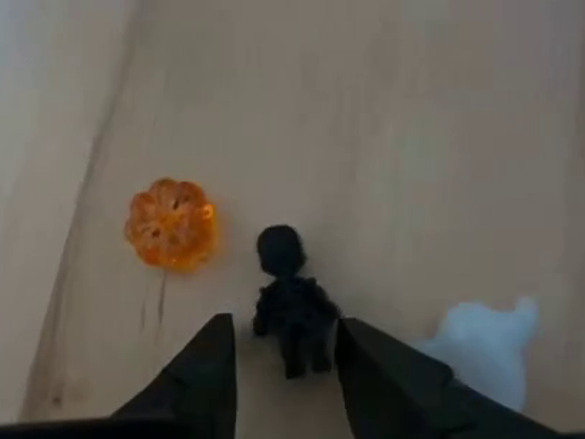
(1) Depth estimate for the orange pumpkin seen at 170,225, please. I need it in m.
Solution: 0.116 m
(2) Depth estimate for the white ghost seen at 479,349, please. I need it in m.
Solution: 0.105 m
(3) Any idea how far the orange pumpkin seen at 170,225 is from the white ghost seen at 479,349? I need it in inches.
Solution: 3.1 in
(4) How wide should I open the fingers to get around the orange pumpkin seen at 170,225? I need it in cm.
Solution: 2.3 cm
